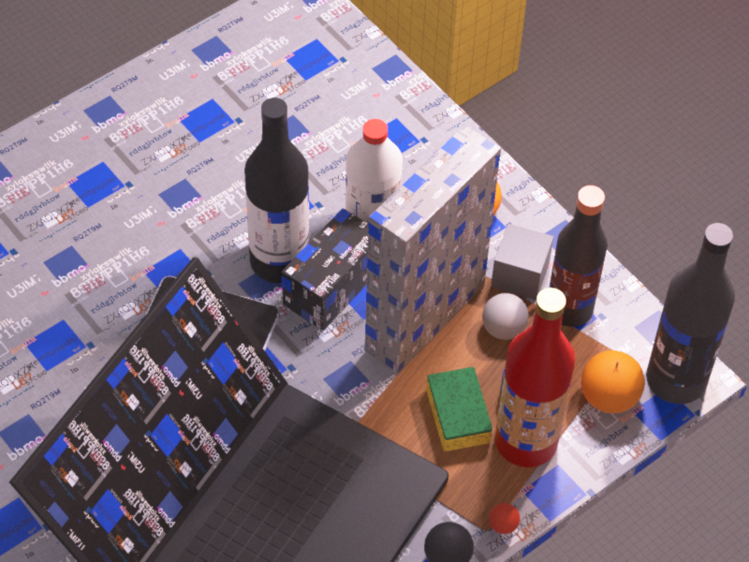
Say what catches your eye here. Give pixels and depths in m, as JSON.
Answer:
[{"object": "box", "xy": [430, 248], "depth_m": 2.156}]

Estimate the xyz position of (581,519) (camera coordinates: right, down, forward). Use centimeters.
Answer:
(34.5, 39.7, 316.3)

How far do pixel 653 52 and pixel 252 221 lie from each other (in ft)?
5.38

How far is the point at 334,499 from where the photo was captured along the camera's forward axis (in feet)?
7.23

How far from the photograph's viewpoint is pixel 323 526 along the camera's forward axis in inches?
85.99

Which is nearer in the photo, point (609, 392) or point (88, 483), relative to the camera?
point (88, 483)

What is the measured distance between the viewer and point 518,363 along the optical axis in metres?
2.09

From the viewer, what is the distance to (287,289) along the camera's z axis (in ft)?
7.65

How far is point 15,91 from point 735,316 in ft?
4.68

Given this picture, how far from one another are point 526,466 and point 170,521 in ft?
1.39

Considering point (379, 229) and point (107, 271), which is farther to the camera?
point (107, 271)

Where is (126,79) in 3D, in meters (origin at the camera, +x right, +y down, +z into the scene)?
(-0.335, -0.273, 2.571)

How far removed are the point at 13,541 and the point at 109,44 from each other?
172.4cm

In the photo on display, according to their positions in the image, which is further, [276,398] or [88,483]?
[276,398]

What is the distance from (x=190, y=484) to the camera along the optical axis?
2.19 m

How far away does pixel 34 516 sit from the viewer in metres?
2.20

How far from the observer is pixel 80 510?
2077mm

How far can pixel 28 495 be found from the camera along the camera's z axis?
2027 millimetres
